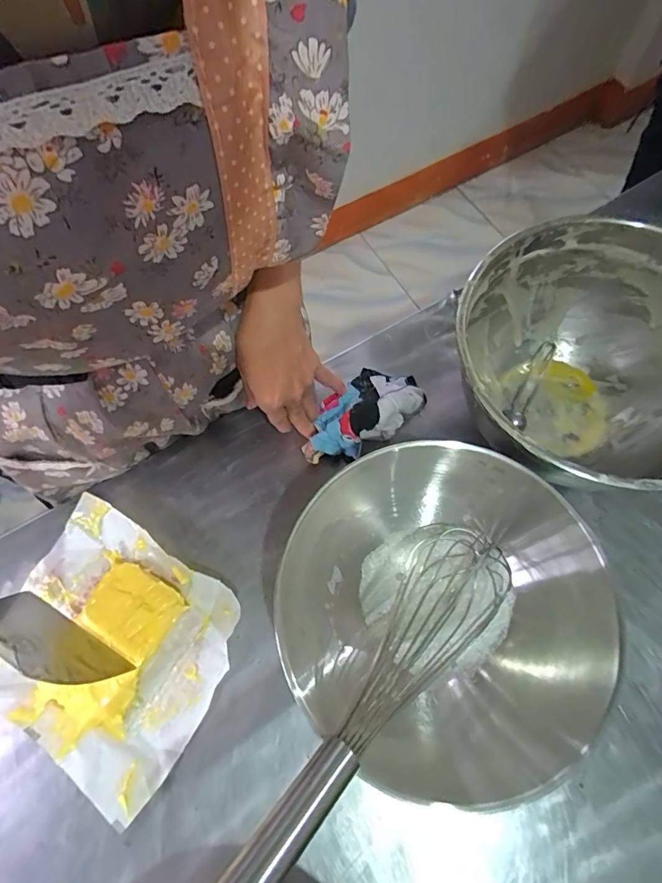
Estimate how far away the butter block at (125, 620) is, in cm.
39.6
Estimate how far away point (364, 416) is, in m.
0.419
